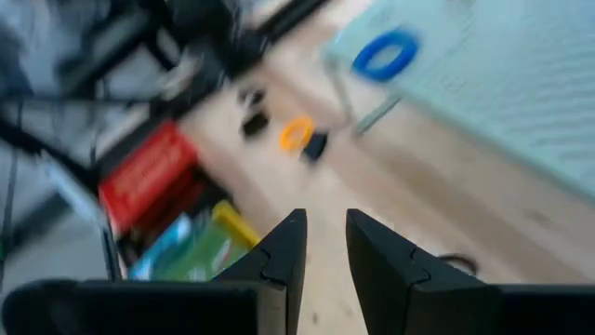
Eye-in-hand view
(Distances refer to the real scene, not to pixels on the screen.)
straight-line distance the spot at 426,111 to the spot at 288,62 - 38.2 cm.
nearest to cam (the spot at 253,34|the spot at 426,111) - The spot at 426,111.
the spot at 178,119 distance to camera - 59.9 cm.
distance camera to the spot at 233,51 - 58.1 cm.
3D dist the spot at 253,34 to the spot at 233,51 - 5.8 cm.
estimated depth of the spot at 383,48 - 26.9 cm.
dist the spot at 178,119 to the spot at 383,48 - 45.4 cm.
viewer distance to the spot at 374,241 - 7.7 cm.
